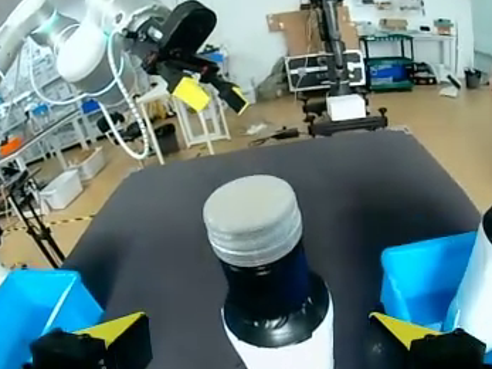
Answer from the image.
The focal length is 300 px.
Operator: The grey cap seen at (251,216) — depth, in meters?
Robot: 0.115 m.
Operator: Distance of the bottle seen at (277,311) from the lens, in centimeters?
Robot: 13.7 cm.
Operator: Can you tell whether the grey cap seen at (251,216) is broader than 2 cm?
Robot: Yes.
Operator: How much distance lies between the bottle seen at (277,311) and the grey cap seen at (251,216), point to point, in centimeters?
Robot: 5.1 cm.
